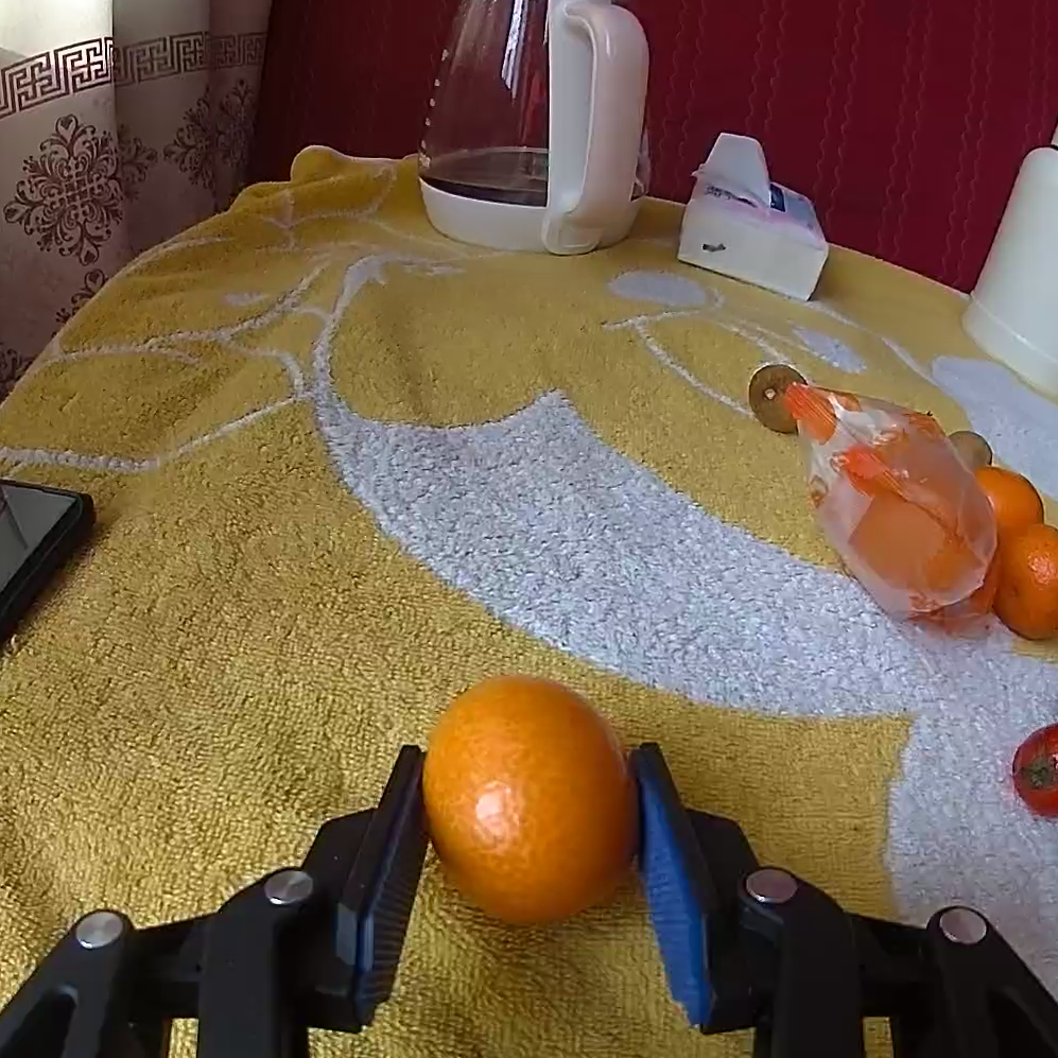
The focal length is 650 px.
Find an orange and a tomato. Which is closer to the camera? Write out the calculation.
Orange: at (526, 774), depth ~ 9.9 cm
Tomato: at (1057, 759), depth ~ 12.9 cm
Compare the depths: 9.9 < 12.9
Closer: orange
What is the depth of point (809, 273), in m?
0.34
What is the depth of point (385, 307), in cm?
26.3
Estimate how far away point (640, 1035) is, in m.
0.10
